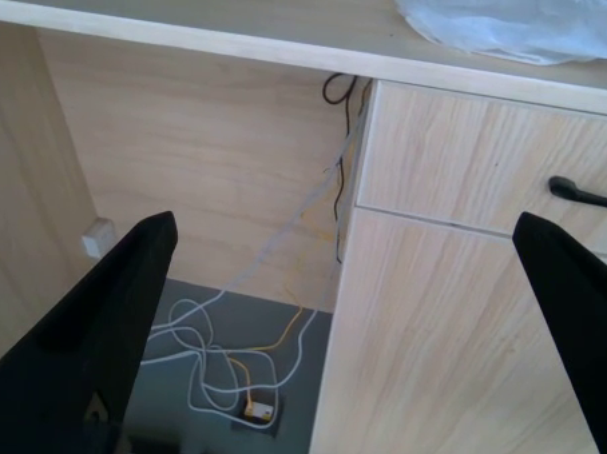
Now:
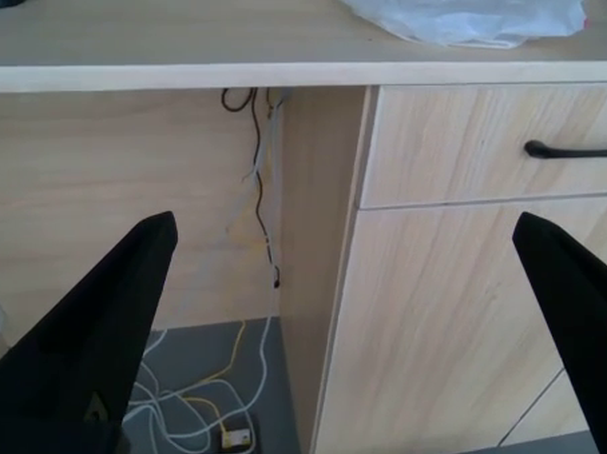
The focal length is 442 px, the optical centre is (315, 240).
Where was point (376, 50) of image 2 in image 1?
[387, 44]
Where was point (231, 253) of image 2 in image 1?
[306, 239]
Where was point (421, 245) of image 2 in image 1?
[423, 262]
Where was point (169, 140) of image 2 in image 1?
[268, 119]
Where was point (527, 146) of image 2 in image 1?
[551, 181]
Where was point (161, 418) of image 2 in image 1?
[203, 367]
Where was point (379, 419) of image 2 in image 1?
[377, 440]
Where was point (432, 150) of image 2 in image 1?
[434, 160]
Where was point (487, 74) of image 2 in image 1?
[500, 87]
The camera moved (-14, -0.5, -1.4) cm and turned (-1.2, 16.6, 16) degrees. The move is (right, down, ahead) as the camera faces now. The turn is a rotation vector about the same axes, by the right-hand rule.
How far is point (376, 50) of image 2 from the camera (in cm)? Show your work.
Match in image 1: (387, 44)
Lens distortion: small
With the camera's turn undone = (387, 44) rotated by (1.2, -16.6, -16) degrees = (200, 36)
Shift in x = 200 - 376 = -176 px
Pixels from centre = 200 - 315 = -115 px
Depth = (focal length * move right - pixels from centre * move ahead) / shift = (442 * (-14) - (-115) * (-1.4)) / (-176) = (-6188 - 161) / (-176) = -6349 / (-176) = 36.1 cm
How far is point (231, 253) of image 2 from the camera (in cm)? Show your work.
Match in image 1: (306, 239)
Lens distortion: small
With the camera's turn undone = (306, 239) rotated by (1.2, -16.6, -16) degrees = (174, 251)
Shift in x = 174 - 231 = -57 px
Pixels from centre = 174 - 315 = -141 px
Depth = (focal length * move right - pixels from centre * move ahead) / shift = (442 * (-14) - (-141) * (-1.4)) / (-57) = (-6188 - 197.4) / (-57) = -6385.4 / (-57) = 112.0 cm
